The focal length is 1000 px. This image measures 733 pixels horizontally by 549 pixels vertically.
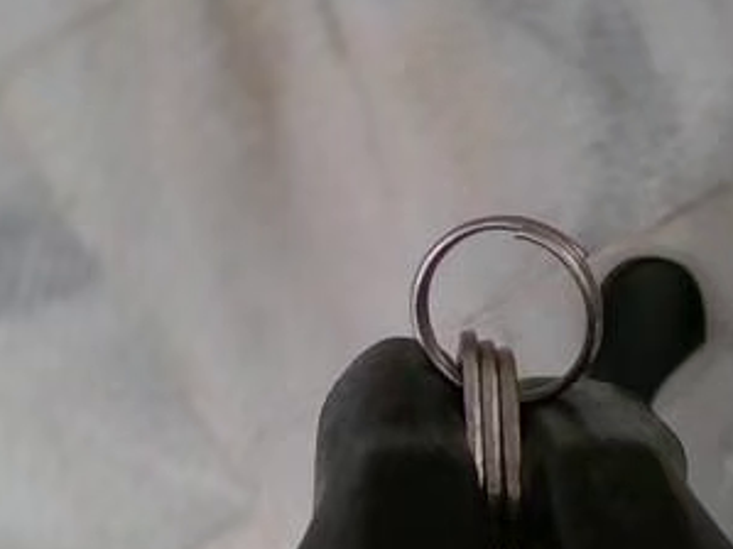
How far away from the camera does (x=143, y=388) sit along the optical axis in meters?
0.658

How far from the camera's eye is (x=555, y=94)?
609 millimetres

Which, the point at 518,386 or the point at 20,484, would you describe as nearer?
the point at 518,386

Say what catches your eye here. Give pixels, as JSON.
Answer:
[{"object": "key ring", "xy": [503, 310]}]

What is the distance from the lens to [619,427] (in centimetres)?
7.7

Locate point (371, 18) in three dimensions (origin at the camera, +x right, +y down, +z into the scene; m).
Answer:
(0.003, -0.159, 0.622)

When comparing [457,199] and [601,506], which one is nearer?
[601,506]

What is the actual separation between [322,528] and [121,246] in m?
0.608

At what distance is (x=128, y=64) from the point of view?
64.5 cm

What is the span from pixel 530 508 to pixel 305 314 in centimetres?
56.9

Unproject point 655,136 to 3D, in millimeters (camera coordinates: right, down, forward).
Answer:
(178, -85, 602)

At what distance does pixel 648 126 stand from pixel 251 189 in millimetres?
253

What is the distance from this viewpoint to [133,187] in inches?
25.64

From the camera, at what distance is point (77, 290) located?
2.165 ft

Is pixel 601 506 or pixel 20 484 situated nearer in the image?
pixel 601 506

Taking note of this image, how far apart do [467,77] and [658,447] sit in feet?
1.836

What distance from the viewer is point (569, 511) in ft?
0.224

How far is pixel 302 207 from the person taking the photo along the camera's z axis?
63.8cm
